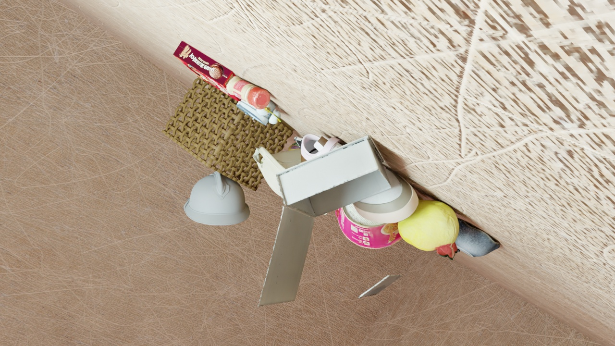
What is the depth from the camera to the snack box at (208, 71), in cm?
100.9
